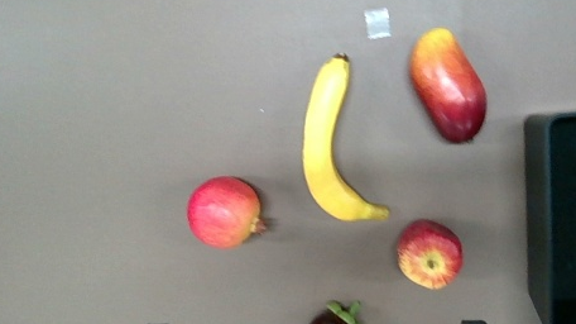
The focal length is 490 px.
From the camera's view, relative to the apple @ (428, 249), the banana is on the left.
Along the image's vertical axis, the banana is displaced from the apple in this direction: up.
